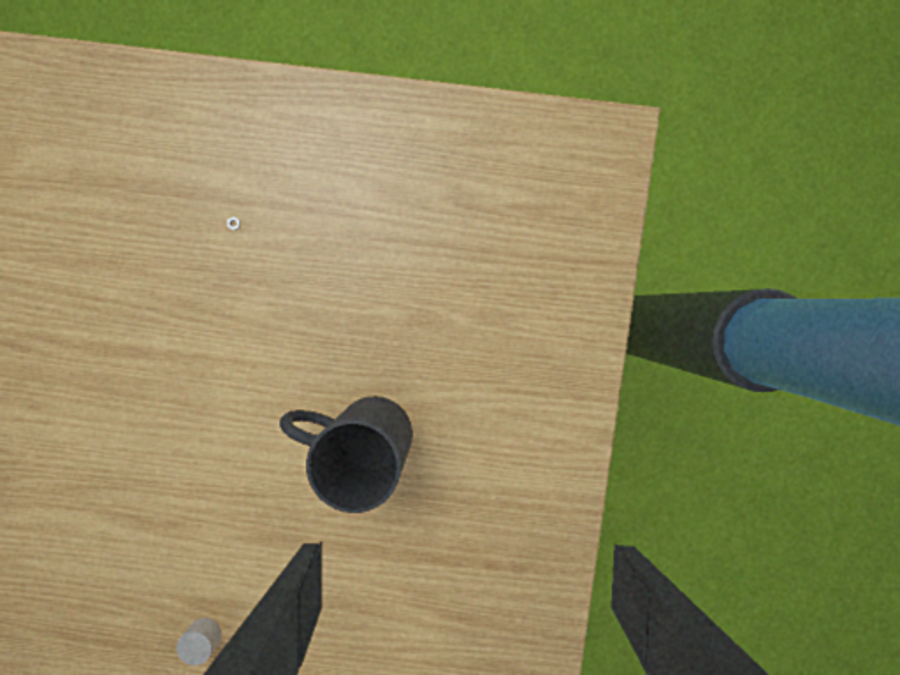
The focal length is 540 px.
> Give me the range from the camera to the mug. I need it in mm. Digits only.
493
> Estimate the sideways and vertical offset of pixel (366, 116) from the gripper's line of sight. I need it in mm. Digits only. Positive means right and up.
-69, +222
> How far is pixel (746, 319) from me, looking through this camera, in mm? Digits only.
441
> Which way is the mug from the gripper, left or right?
left
